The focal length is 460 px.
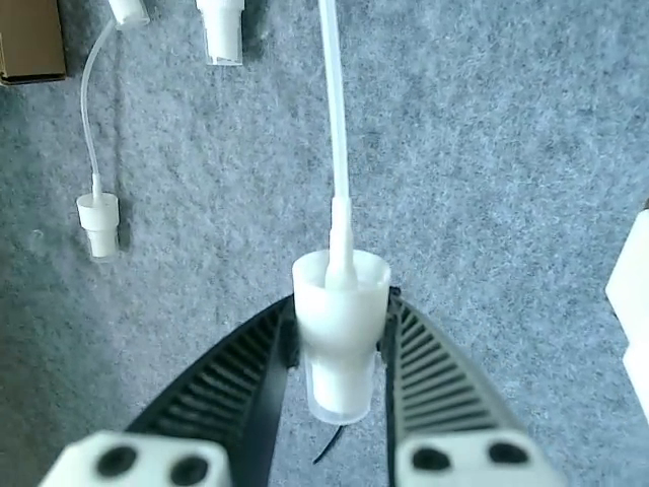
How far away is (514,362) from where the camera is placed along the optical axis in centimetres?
24.8

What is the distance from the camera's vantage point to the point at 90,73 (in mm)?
276

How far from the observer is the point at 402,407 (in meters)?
0.090

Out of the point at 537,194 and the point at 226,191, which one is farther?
the point at 226,191

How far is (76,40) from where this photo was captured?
0.882 ft

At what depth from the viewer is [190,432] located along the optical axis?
0.083m

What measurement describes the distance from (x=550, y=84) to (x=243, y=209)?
170 millimetres

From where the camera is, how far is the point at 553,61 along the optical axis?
0.620ft

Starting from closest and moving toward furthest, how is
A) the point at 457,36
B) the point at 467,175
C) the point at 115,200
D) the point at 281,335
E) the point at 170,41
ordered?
the point at 281,335 < the point at 457,36 < the point at 467,175 < the point at 170,41 < the point at 115,200

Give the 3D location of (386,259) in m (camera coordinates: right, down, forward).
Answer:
(0.035, 0.008, 0.252)

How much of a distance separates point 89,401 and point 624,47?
1.512ft

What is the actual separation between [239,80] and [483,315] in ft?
0.586

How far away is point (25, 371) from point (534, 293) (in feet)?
1.478

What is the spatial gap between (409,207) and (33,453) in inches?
20.00

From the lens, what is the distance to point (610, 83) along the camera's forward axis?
7.27 inches

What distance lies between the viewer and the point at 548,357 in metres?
0.240

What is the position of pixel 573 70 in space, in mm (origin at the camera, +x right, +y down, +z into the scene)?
(102, -71, 187)

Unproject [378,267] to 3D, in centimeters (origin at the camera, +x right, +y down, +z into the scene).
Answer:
(1.5, 0.6, 12.5)

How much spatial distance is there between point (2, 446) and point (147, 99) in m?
0.484

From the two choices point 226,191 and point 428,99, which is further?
point 226,191

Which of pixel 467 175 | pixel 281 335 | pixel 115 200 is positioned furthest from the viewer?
pixel 115 200

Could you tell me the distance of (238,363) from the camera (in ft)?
0.340
